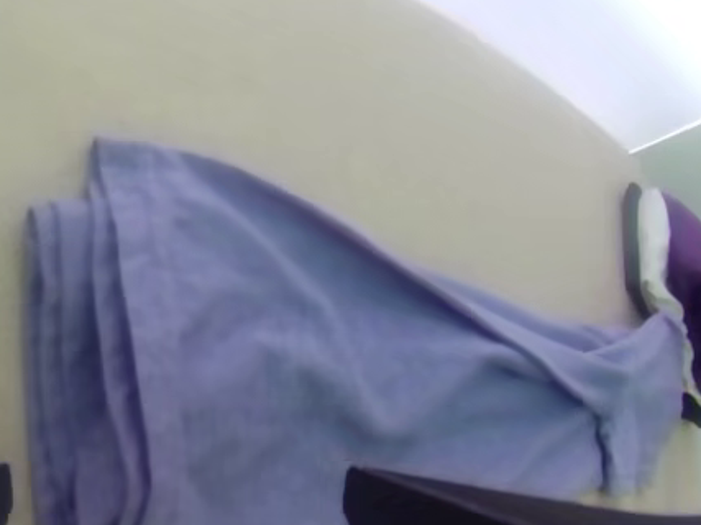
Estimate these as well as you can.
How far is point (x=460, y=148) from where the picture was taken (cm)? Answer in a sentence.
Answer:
Point (x=460, y=148) appears at a camera distance of 40cm.
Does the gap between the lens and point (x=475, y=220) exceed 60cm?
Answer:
nope
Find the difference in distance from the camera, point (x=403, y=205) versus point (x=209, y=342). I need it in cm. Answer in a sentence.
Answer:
Behind point (x=209, y=342), at a greater camera distance, sits point (x=403, y=205), by 13cm.
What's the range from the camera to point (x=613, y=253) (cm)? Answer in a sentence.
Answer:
Seen from the camera, point (x=613, y=253) lies at a depth of 60cm.
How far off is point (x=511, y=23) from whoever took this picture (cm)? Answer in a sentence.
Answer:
Seen from the camera, point (x=511, y=23) lies at a depth of 69cm.
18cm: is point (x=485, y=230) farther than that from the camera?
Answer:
yep
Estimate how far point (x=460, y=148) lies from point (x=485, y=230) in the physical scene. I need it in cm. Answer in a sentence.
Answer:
The distance separating point (x=485, y=230) and point (x=460, y=148) is roughly 6cm.
